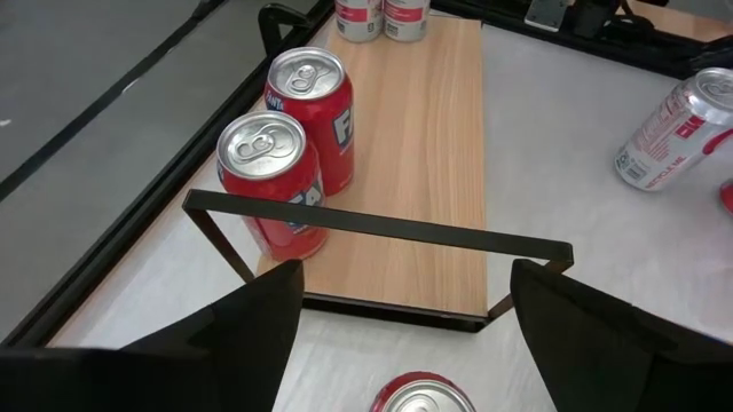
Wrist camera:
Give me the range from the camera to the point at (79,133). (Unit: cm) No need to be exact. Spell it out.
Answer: one hundred fifty-two centimetres
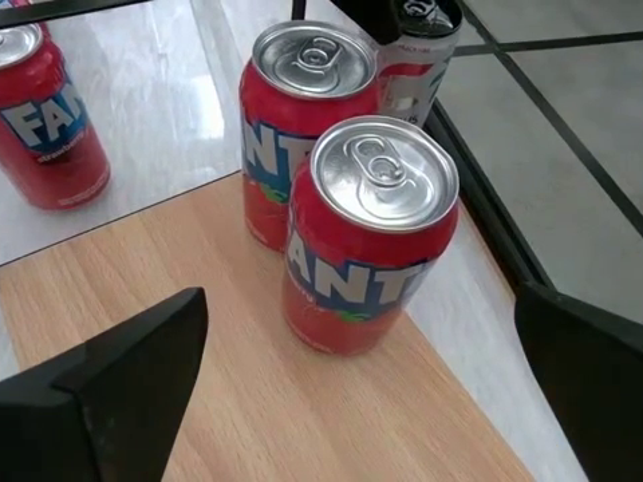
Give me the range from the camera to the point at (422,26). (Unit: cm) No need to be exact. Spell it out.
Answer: twenty-five centimetres
